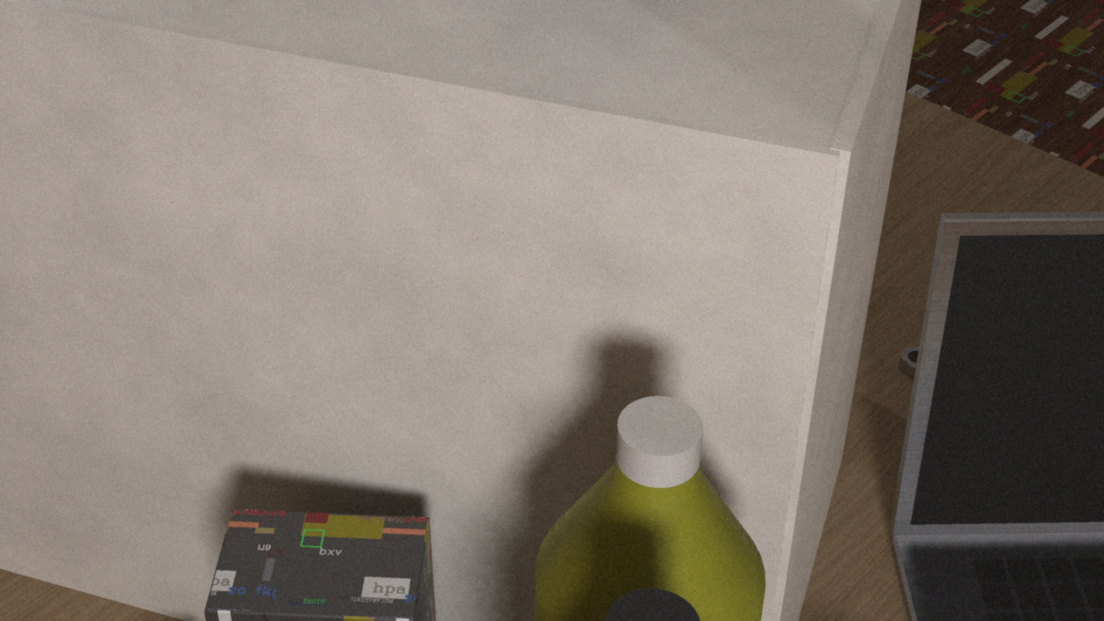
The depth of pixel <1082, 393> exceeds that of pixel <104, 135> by 192 millimeters.
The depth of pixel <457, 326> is 688 millimeters.
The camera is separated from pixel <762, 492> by 692 millimeters.
